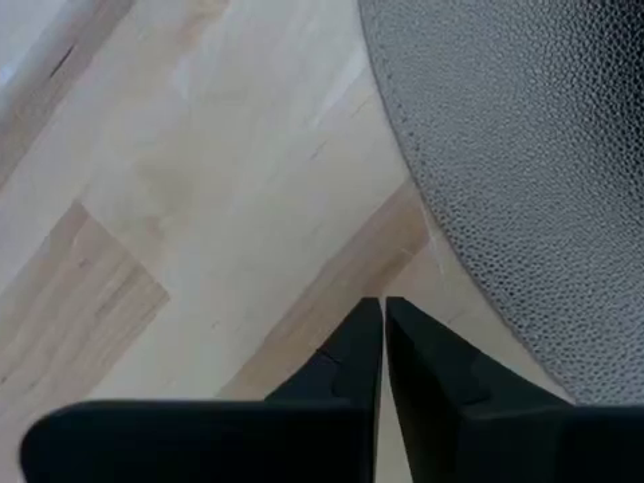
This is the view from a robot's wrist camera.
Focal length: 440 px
Operator: Camera distance of the surface at column 337, row 358?
Options: 13 cm | 24 cm | 7 cm | 43 cm
Robot: 7 cm
Operator: Camera distance of the surface at column 340, row 185?
Options: 12 cm | 19 cm
Robot: 12 cm
Operator: Camera distance of the surface at column 180, row 354?
Options: 7 cm | 13 cm
Robot: 13 cm
Operator: Camera distance of the surface at column 596, row 250?
Options: 10 cm | 16 cm
Robot: 10 cm
Operator: Camera distance of the surface at column 570, row 133?
Options: 43 cm | 26 cm | 16 cm | 10 cm
Robot: 10 cm
Operator: Camera distance of the surface at column 3, row 415?
Options: 14 cm | 23 cm
Robot: 14 cm
